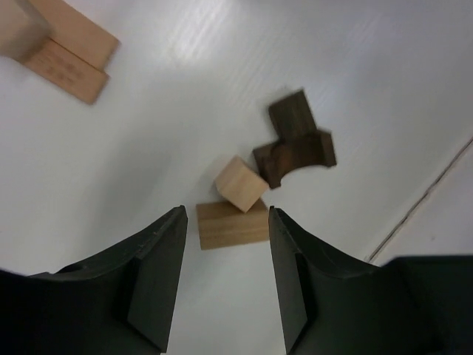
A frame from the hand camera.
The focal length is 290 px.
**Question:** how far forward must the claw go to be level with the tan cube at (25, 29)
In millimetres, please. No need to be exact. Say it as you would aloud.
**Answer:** eighty-four millimetres

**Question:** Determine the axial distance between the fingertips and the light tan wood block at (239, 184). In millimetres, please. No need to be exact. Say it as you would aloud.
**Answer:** sixty millimetres

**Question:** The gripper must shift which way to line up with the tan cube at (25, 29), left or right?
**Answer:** left

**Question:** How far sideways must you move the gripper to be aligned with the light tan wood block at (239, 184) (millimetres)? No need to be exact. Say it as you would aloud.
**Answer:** right: seven millimetres

